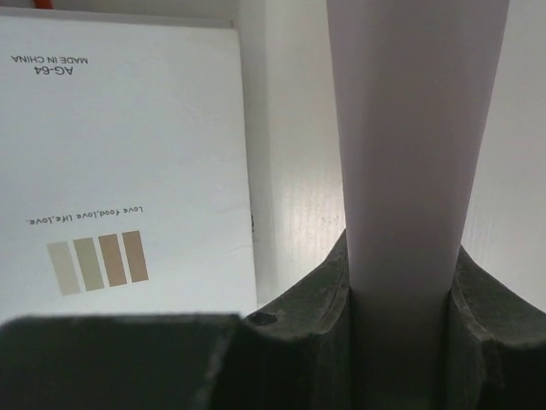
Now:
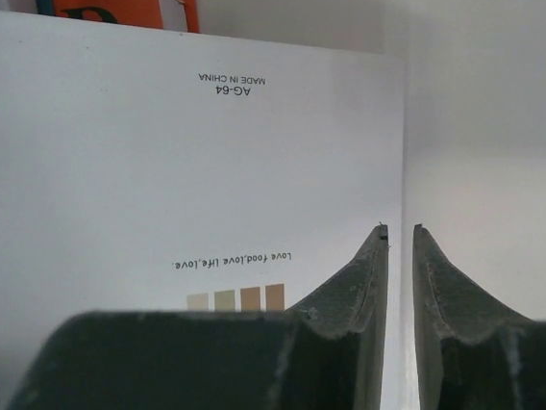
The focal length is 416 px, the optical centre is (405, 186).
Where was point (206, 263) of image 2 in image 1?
[60, 218]
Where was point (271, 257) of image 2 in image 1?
[123, 211]
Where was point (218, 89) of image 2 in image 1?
[37, 70]
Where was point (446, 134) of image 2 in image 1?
[304, 88]
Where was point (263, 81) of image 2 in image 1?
[85, 60]
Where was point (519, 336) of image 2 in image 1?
on the gripper
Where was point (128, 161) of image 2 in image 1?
out of view
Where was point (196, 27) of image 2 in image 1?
out of view
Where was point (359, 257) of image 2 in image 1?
on the gripper
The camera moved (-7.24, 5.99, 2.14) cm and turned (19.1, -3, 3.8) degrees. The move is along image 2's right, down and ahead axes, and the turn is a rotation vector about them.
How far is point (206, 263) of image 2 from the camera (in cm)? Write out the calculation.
In image 1: (60, 218)
Lens distortion: small
Without the rotation = (60, 218) rotated by (-19.1, 3, -3.8) degrees = (73, 386)
Parallax in x = 73 − 206 = -133 px
Pixels from centre = 73 − 405 = -332 px
Depth = (focal length × move right − pixels from centre × move ahead) / parallax = (416 × (-7.24) − (-332) × 2.14) / (-133) = (-3011.84 − (-710.48)) / (-133) = -2301.36 / (-133) = 17.3 cm
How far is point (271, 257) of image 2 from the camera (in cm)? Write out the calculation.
In image 1: (123, 211)
Lens distortion: small
Without the rotation = (123, 211) rotated by (-19.1, 3, -3.8) degrees = (138, 375)
Parallax in x = 138 − 271 = -133 px
Pixels from centre = 138 − 405 = -267 px
Depth = (focal length × move right − pixels from centre × move ahead) / parallax = (416 × (-7.24) − (-267) × 2.14) / (-133) = (-3011.84 − (-571.38)) / (-133) = -2440.46 / (-133) = 18.3 cm
